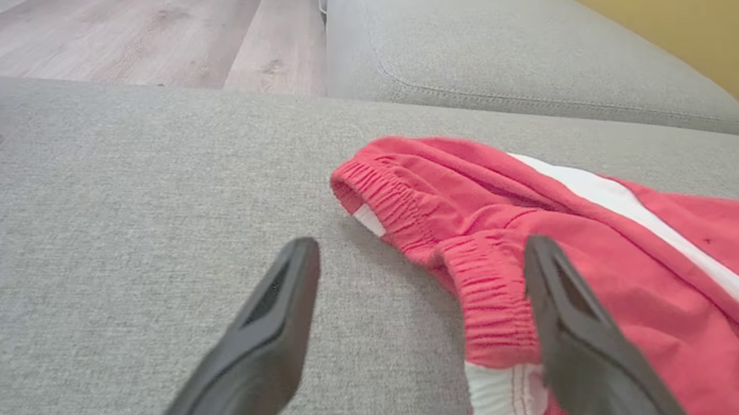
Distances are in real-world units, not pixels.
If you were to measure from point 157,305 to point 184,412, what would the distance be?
0.147 meters

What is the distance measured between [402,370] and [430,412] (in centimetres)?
1.9

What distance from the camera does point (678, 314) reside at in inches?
7.39

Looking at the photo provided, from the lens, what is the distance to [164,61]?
1495 millimetres

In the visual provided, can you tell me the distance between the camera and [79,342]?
0.188m

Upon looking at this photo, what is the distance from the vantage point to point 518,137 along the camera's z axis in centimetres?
37.5

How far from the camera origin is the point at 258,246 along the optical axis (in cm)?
23.6

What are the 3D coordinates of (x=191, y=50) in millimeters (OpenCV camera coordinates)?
(-518, -461, 1582)

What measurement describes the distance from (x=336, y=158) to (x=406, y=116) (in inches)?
4.01

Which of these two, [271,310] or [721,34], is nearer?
[271,310]

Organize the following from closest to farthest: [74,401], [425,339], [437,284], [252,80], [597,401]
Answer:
1. [597,401]
2. [74,401]
3. [425,339]
4. [437,284]
5. [252,80]

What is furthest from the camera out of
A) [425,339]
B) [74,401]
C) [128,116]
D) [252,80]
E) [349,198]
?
[252,80]

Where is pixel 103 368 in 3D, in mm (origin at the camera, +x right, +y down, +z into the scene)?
(-88, 54, 181)

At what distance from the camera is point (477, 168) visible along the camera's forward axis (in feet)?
0.830

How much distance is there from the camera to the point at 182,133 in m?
0.328

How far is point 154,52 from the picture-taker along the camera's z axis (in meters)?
1.543

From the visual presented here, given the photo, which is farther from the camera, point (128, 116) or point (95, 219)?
point (128, 116)

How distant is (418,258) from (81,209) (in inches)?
6.13

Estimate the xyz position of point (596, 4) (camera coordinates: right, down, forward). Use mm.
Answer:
(543, -488, 1203)

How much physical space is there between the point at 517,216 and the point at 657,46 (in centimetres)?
84.5

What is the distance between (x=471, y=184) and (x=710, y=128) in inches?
22.96

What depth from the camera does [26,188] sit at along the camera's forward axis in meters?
0.261
